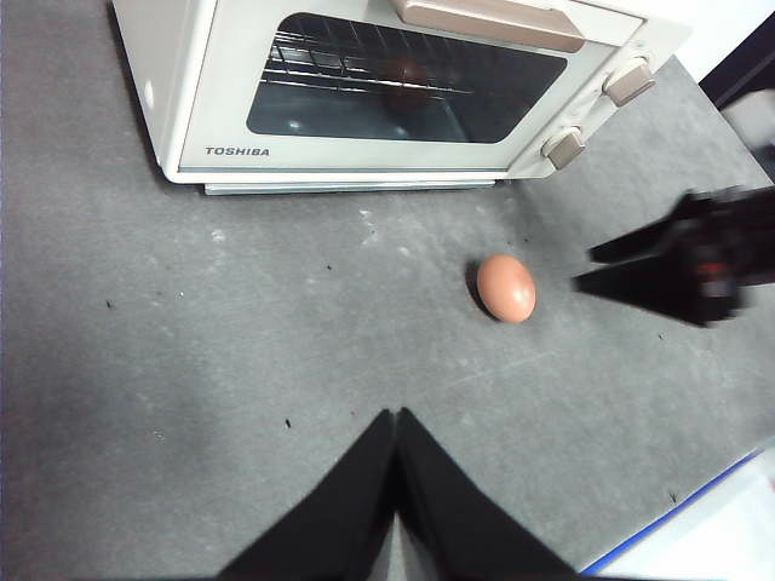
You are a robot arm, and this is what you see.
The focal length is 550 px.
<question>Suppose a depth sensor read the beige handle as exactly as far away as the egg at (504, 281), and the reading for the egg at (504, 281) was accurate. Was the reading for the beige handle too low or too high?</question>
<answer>too high</answer>
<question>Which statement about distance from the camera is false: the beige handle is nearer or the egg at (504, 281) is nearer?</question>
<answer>the egg is nearer</answer>
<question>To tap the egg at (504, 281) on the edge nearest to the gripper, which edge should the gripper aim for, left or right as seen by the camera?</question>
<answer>left</answer>
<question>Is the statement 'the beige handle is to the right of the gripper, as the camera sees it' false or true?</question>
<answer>true</answer>
